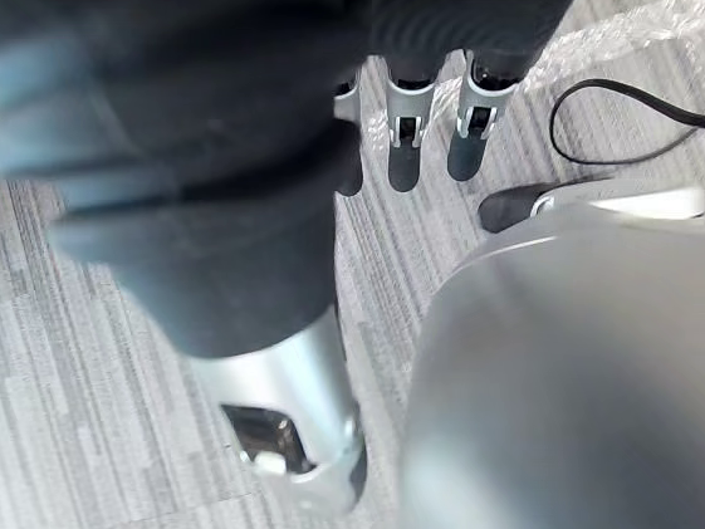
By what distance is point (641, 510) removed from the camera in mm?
64

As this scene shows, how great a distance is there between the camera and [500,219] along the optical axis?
0.531m

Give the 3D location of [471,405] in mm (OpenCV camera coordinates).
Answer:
(30, 36, 94)

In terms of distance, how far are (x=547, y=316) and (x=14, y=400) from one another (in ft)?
3.316

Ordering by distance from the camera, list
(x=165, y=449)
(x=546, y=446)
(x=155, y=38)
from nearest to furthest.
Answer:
(x=155, y=38) → (x=546, y=446) → (x=165, y=449)

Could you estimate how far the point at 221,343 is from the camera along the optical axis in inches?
2.12

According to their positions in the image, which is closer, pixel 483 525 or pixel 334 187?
pixel 334 187

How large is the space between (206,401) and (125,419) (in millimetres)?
173

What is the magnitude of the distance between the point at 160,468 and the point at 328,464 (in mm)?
764

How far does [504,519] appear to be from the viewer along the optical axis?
7.5 cm

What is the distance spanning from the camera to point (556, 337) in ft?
0.314

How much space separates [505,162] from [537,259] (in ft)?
1.558

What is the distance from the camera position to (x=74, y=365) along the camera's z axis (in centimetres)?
72.1

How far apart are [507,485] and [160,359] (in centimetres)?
71.5

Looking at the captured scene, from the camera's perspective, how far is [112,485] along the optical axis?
694mm

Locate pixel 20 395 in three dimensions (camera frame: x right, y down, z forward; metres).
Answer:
(-0.655, 0.259, 0.753)

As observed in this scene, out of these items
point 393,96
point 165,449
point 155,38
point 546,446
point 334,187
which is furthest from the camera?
point 165,449

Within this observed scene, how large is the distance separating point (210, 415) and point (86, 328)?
0.297 metres

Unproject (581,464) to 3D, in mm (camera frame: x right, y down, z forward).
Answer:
(45, 40, 73)

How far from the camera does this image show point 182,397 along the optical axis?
663mm

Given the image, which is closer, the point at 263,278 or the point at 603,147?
the point at 263,278

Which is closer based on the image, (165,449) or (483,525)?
(483,525)

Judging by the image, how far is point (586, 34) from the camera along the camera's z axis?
0.519 m
